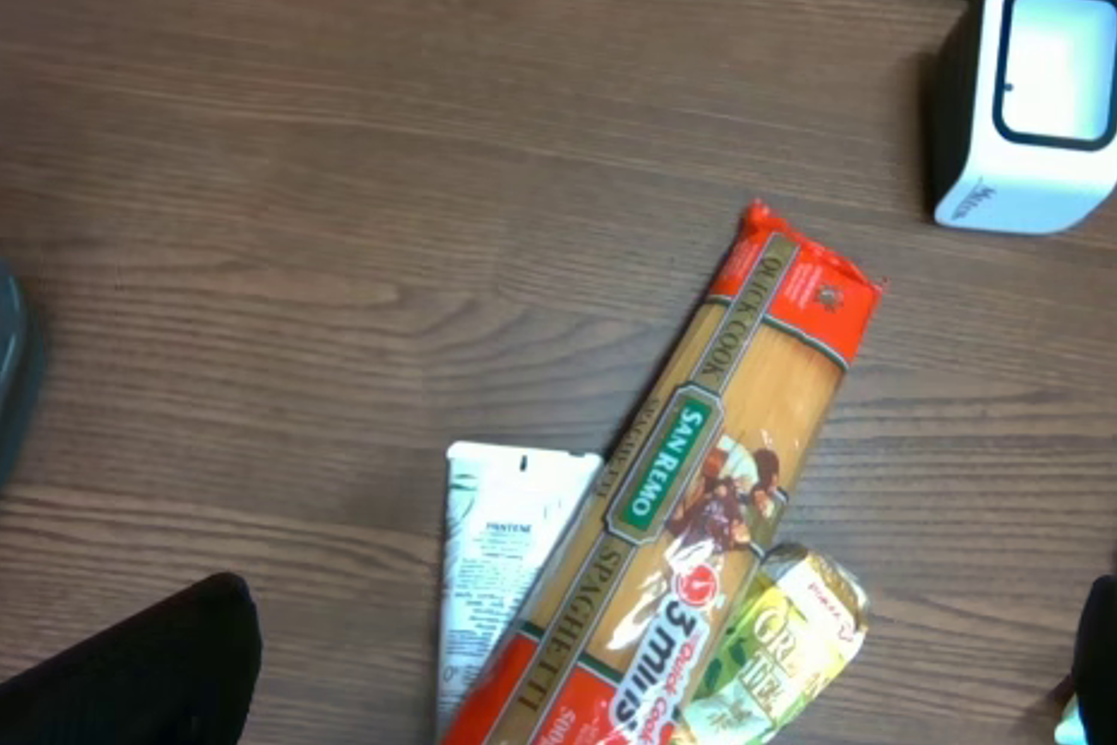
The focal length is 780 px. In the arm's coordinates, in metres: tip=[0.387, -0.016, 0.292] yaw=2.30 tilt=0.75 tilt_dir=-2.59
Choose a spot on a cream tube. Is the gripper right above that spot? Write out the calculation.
Cream tube: pixel (516, 485)
Going straight down, the gripper lands at: (559, 581)
Offset right in the picture ~ -0.020 m
Offset up in the picture ~ 0.043 m
Picture right, in the arm's axes = (cos(yaw), sin(yaw)) = (cos(2.30), sin(2.30)) = (-0.666, 0.746)
Picture up, in the arm's axes = (-sin(yaw), cos(yaw)) = (-0.746, -0.666)
Move = offset right * picture right + offset up * picture up = -0.020 * (-0.666, 0.746) + 0.043 * (-0.746, -0.666) = (-0.019, -0.044) m
New position = tip + move = (0.387, -0.016) + (-0.019, -0.044) = (0.368, -0.060) m
Length of the move = sqrt((-0.019)**2 + (-0.044)**2) = 0.048 m
Lined up (within 0.02 m)? 0.048 >= 0.02, so no
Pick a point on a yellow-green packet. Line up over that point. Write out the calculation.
Yellow-green packet: pixel (792, 638)
Going straight down, the gripper lands at: (559, 581)
Offset right in the picture ~ 0.103 m
Offset up in the picture ~ -0.023 m
Picture right, in the arm's axes = (cos(yaw), sin(yaw)) = (cos(2.30), sin(2.30)) = (-0.666, 0.746)
Picture up, in the arm's axes = (-sin(yaw), cos(yaw)) = (-0.746, -0.666)
Move = offset right * picture right + offset up * picture up = 0.103 * (-0.666, 0.746) + (-0.023) * (-0.746, -0.666) = (-0.051, 0.092) m
New position = tip + move = (0.387, -0.016) + (-0.051, 0.092) = (0.336, 0.076) m
Length of the move = sqrt((-0.051)**2 + 0.092**2) = 0.105 m
Lined up already (within 0.02 m)? 0.105 >= 0.02, so no
